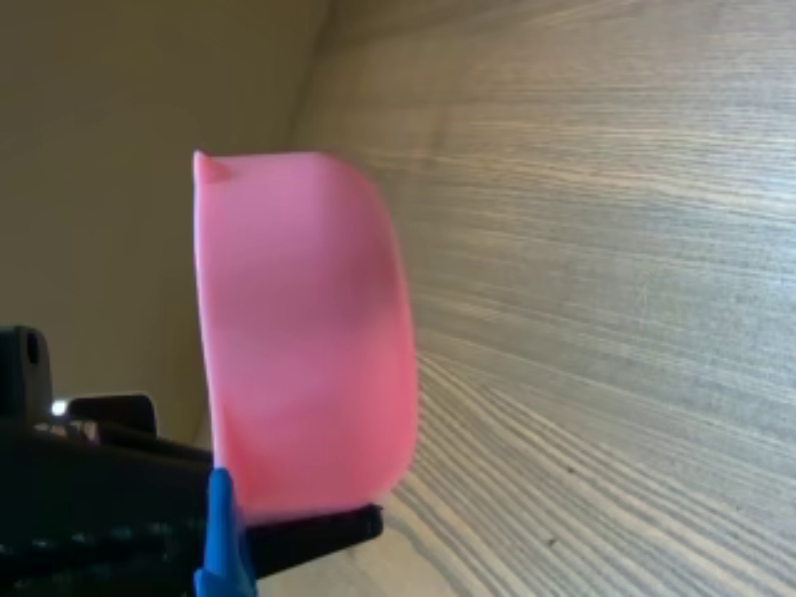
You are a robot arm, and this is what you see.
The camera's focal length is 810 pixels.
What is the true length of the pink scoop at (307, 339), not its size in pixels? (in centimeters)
6.2
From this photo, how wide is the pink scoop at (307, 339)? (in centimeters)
3.4
